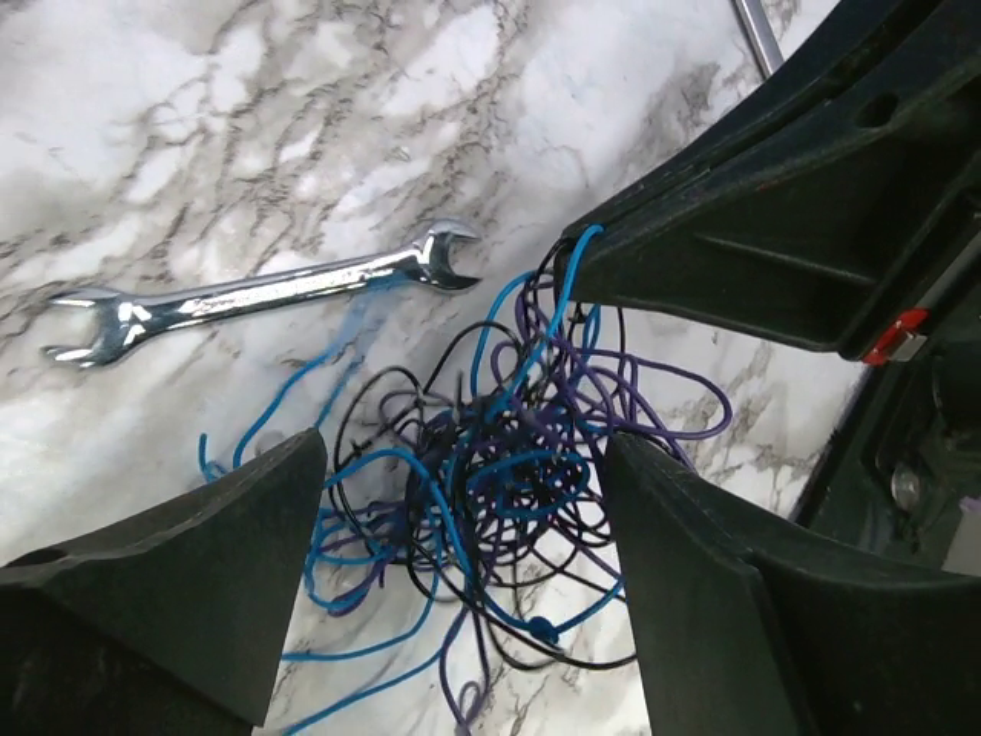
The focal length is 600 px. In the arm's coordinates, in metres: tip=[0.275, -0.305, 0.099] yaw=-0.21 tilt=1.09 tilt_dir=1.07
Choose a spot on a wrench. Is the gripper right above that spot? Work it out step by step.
Wrench: at (127, 318)
Spot straight below the gripper: (375, 454)
Error right in the image ≈ -0.079 m
Error up in the image ≈ 0.040 m
Image right, in the arm's axes = (cos(yaw), sin(yaw)) = (cos(-0.21), sin(-0.21)) = (0.978, -0.208)
Image up, in the arm's axes = (-sin(yaw), cos(yaw)) = (0.208, 0.978)
Move = error right × image right + error up × image up = -0.079 × (0.978, -0.208) + 0.040 × (0.208, 0.978) = (-0.069, 0.056) m
Target = tip + move = (0.275, -0.305) + (-0.069, 0.056) = (0.206, -0.249) m
Distance to move = √((-0.069)² + 0.056²) = 0.089 m
Lined up (within 0.02 m)? 0.089 ≥ 0.02, so no
